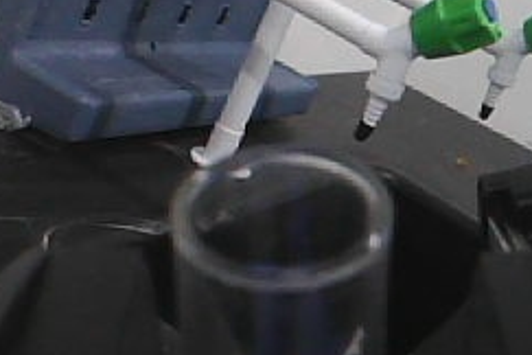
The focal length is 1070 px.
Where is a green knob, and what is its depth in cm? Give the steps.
Pixel: (454, 23)
Edge pixels: (415, 38), (494, 7)
Size in pixels = √((494 − 415)² + (38 − 7)²) = 85 px
Actual size ≈ 5.3 cm
Depth = focal length × actual size / size in pixels = 1070 × 5.3 / 85 = 66.7 cm
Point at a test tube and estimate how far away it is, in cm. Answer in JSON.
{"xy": [283, 231], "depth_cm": 9.8}
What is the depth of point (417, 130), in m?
1.301
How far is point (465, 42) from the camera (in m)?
0.669
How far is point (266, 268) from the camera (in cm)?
9.6
